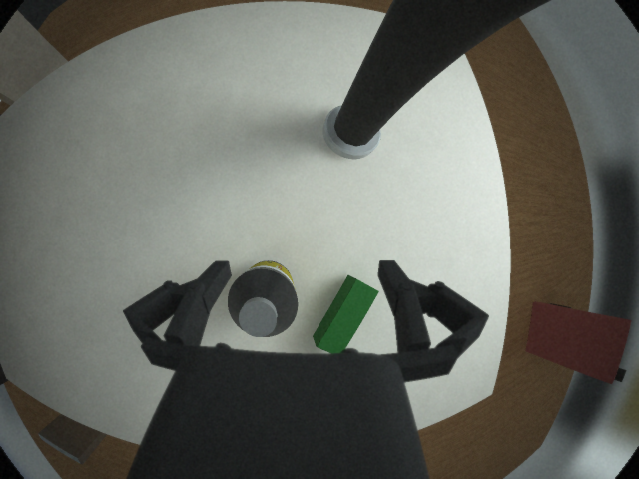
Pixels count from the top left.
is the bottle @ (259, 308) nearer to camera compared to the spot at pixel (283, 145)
Yep

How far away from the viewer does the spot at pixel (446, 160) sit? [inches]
14.7 inches

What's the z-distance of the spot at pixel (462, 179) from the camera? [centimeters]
37.9 centimeters

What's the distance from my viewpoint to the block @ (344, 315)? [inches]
11.7 inches

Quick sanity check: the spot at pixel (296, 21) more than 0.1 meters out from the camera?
Yep

